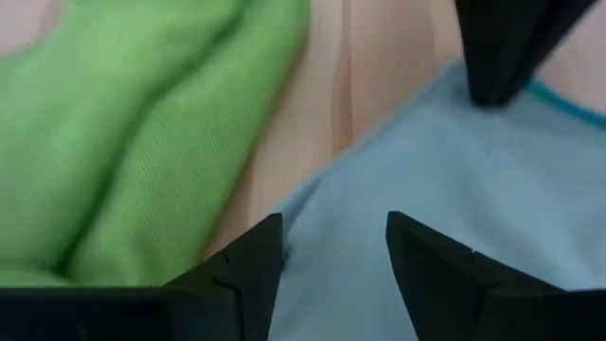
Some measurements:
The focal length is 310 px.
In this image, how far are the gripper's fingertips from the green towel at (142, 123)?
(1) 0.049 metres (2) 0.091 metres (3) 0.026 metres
(2)
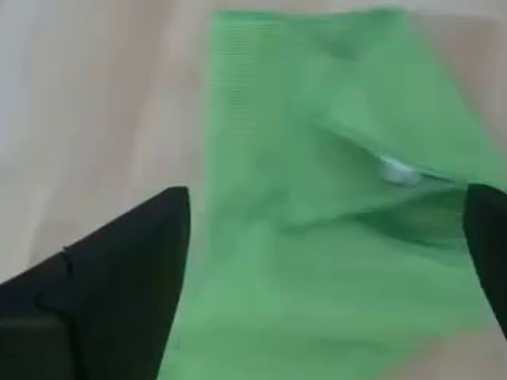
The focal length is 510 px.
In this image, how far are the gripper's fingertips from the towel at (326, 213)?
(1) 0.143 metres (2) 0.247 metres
(1)
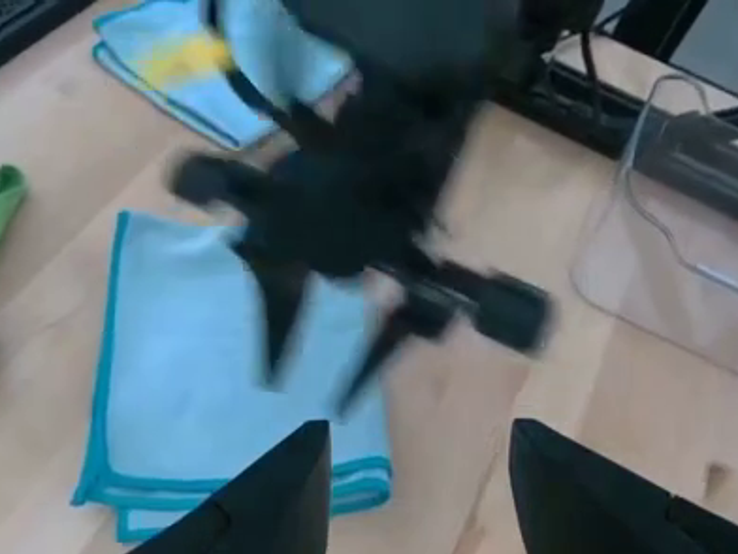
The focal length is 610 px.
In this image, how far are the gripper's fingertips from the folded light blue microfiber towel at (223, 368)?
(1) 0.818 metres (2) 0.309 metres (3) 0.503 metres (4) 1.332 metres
(2)
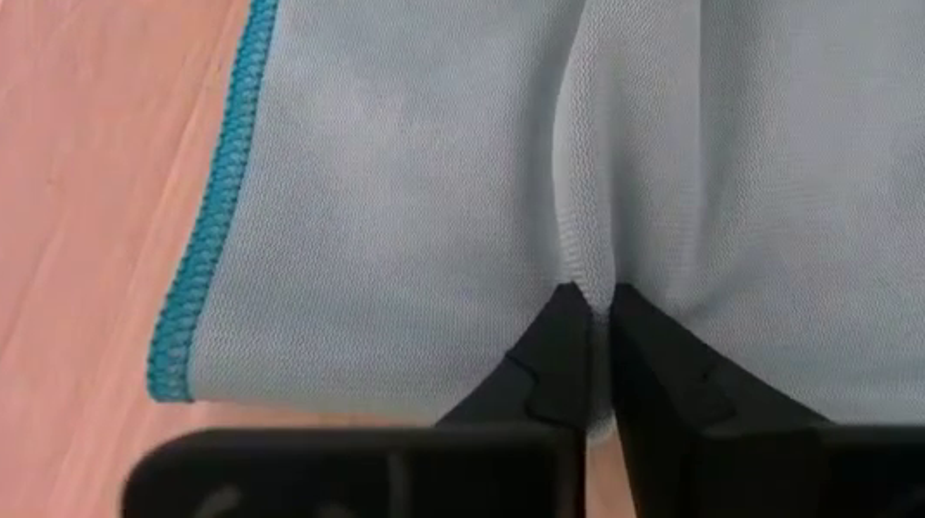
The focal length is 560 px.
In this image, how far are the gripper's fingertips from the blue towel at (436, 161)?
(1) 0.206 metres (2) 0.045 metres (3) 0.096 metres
(2)
